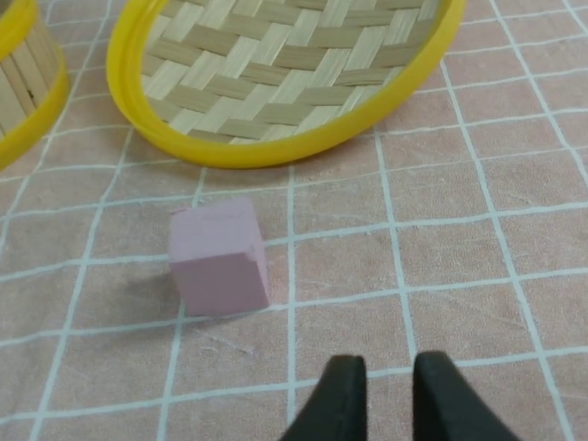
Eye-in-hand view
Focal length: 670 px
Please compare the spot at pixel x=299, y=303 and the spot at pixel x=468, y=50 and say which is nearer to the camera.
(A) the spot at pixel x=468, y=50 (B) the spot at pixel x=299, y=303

B

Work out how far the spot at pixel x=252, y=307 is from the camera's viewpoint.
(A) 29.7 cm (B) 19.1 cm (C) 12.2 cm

A

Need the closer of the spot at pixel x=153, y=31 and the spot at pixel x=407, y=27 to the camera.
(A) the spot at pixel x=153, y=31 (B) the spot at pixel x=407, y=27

B

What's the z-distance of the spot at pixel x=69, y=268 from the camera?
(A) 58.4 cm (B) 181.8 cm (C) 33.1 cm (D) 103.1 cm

C

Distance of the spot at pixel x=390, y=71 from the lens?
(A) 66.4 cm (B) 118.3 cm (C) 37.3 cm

C

